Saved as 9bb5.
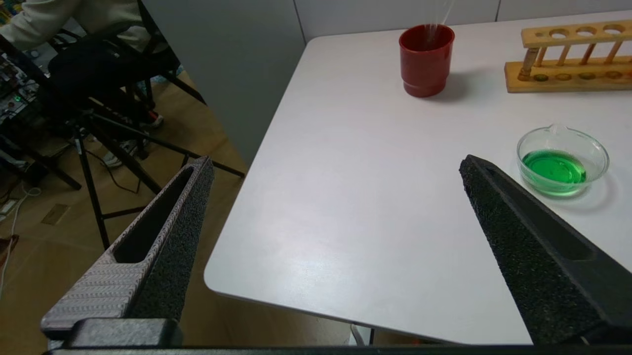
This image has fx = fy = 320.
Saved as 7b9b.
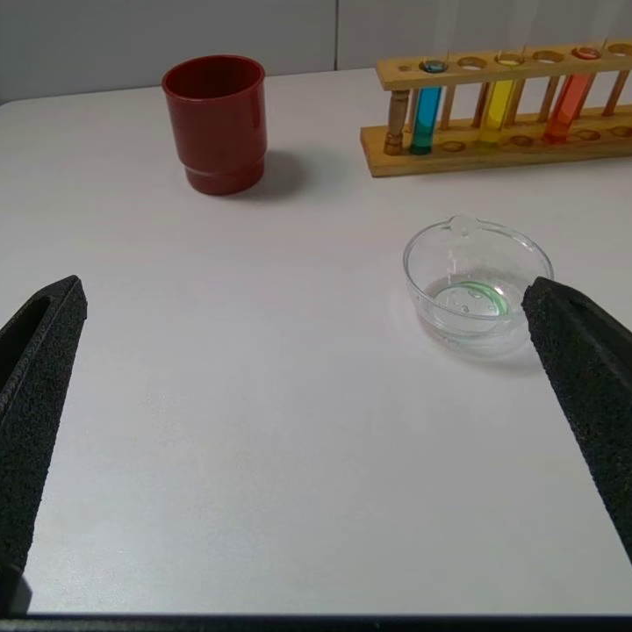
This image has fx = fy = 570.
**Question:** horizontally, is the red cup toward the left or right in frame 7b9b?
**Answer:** left

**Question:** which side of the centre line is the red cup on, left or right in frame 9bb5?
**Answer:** right

